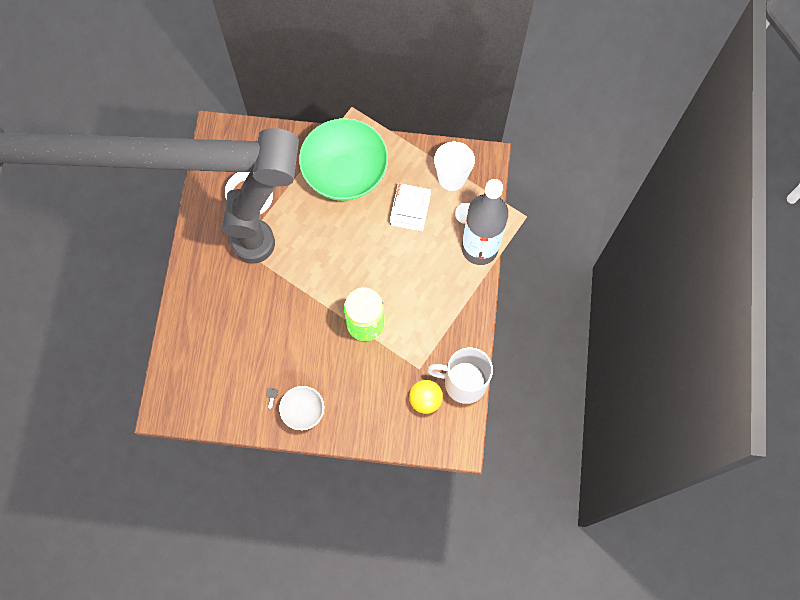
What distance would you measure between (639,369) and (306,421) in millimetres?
700

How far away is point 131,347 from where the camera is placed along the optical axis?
2.636 m

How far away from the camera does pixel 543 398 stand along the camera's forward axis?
102.23 inches

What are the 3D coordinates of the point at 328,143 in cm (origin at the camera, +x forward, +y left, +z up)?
(200.4, 15.0, 32.9)

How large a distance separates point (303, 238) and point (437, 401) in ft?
1.455

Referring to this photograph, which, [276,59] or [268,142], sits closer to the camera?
[268,142]

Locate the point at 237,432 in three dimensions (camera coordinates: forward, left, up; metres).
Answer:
(1.841, 0.313, -0.255)

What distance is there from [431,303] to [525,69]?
4.107 ft

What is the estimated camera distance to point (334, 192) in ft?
6.491

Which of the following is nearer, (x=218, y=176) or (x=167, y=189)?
(x=218, y=176)

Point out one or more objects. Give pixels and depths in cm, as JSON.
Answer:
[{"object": "bowl", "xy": [343, 159], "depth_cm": 201.0}, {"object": "box", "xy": [410, 207], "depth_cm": 194.8}]

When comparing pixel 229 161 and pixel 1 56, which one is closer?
pixel 229 161

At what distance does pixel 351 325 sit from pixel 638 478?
2.119 ft

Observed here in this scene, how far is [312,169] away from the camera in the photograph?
6.511 feet

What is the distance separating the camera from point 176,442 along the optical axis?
255.7cm

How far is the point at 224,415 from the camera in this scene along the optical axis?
1851mm

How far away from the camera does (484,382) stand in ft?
6.128

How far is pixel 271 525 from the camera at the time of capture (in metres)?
2.493
